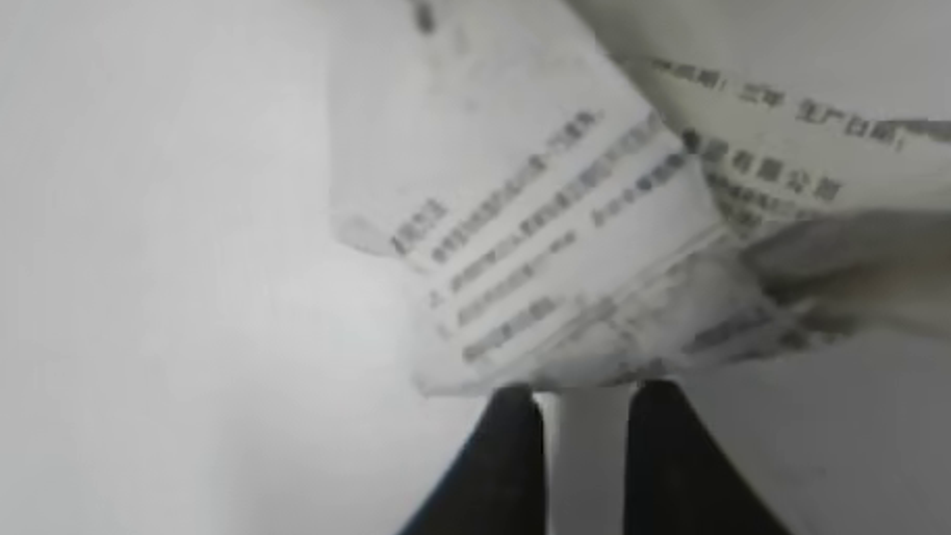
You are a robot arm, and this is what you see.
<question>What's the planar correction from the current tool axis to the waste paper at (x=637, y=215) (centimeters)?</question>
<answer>right: 0.6 cm; up: 2.8 cm</answer>
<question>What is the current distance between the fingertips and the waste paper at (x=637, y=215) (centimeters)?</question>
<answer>3.0 cm</answer>
